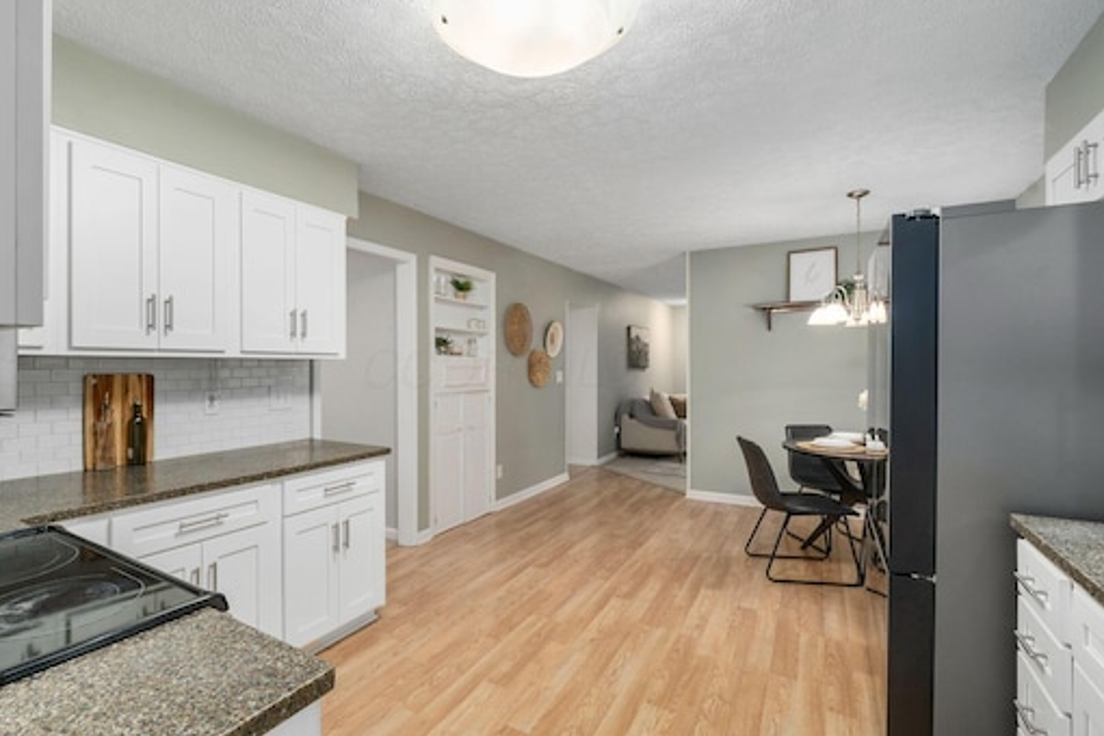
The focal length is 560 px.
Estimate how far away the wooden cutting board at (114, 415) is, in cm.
223.6
